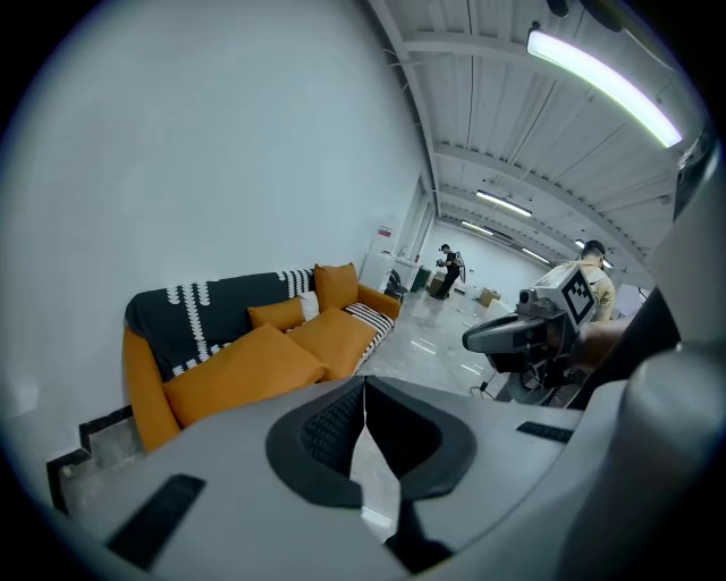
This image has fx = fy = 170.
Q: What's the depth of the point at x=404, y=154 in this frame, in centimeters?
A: 190.4 centimeters.
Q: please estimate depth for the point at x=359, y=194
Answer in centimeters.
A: 146.6 centimeters.
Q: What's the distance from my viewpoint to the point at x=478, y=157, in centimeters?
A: 200.1 centimeters.
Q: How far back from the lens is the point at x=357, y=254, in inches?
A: 74.4 inches.
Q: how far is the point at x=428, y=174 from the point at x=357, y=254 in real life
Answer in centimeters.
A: 291.3 centimeters.
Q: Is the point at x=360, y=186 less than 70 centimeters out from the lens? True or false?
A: False.
